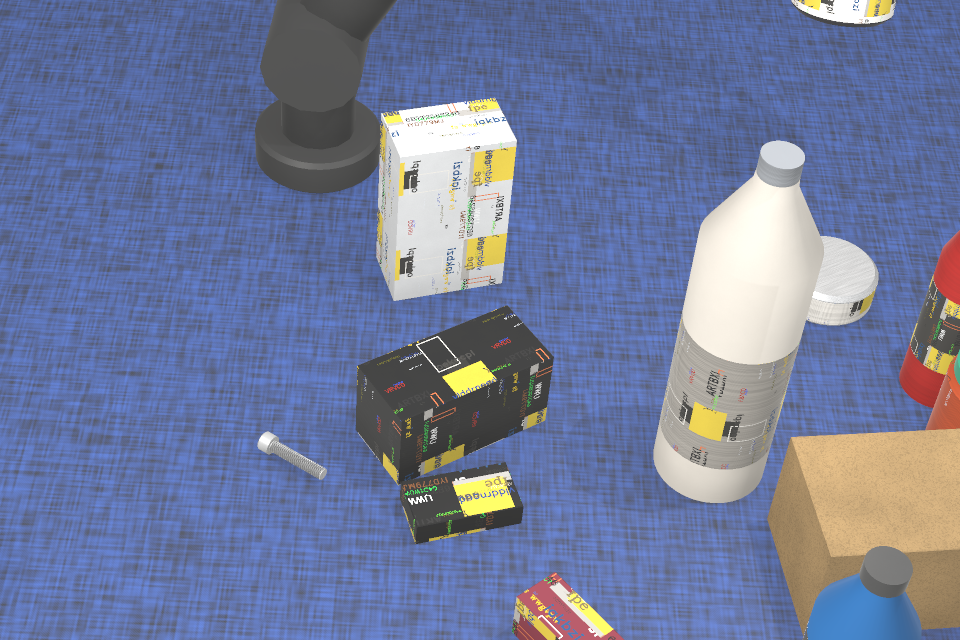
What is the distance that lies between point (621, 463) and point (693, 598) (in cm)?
13.6

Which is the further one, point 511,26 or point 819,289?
point 511,26

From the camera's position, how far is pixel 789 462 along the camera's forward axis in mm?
1268

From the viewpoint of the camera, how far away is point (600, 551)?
1.296m

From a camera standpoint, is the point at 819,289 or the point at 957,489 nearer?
the point at 957,489

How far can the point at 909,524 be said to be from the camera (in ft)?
3.967

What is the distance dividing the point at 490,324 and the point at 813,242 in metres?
0.284

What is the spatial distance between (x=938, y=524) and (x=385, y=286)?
518 millimetres

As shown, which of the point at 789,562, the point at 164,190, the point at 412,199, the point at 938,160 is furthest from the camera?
the point at 938,160

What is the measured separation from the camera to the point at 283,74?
1.484 metres

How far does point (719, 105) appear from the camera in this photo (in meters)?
1.703

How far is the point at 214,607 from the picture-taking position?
123.6 centimetres

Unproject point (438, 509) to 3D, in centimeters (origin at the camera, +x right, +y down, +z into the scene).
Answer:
(-3.1, 14.1, 128.6)

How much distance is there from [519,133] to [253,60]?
0.278 meters

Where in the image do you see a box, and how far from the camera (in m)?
[444,197], 1.407 m

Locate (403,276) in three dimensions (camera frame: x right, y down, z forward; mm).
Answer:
(-65, -37, 1455)

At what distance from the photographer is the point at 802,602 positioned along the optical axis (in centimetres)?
125.0

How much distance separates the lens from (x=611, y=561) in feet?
4.231
